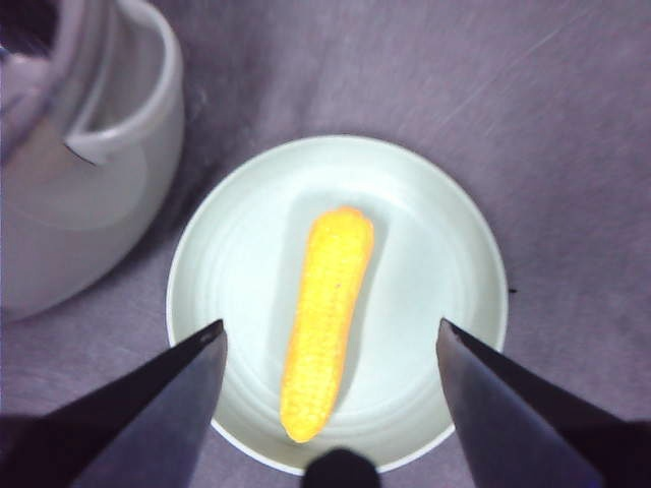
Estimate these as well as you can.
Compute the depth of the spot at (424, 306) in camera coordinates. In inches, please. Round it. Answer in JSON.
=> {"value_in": 11}
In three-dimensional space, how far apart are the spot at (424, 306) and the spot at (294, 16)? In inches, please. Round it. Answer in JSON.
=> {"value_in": 9}
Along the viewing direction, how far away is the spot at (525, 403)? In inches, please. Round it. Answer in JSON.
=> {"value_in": 3}
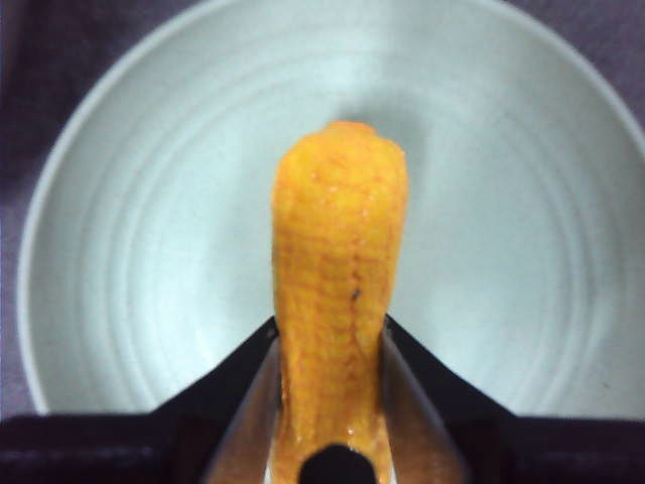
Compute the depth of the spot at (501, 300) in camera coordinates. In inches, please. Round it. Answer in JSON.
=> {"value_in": 6}
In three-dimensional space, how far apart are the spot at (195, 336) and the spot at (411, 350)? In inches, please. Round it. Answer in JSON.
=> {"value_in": 3}
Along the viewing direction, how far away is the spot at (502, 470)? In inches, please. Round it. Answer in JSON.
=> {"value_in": 2}
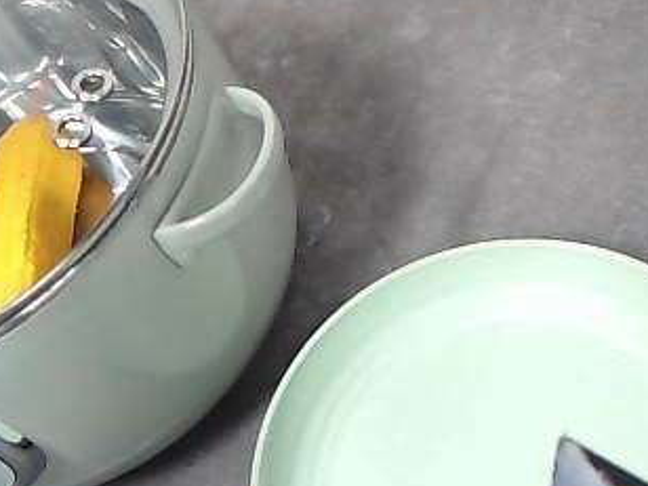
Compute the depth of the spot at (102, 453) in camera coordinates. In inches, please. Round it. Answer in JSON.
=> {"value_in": 15}
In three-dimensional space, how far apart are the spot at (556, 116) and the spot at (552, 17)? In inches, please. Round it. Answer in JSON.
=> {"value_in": 3}
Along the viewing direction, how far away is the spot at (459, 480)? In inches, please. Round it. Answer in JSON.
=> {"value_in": 15}
